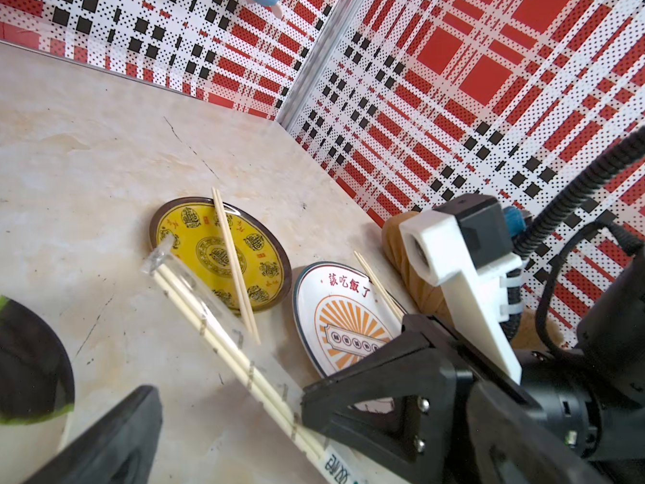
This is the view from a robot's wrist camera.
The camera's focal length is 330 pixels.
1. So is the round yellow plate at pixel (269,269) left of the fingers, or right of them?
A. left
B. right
A
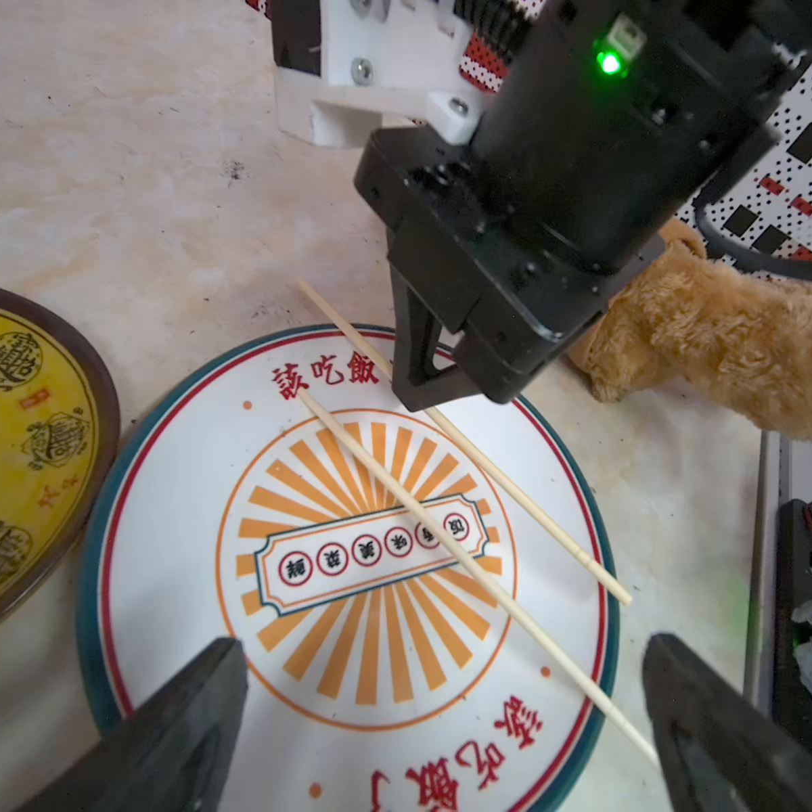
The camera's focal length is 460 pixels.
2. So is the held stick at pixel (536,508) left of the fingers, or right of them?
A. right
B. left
A
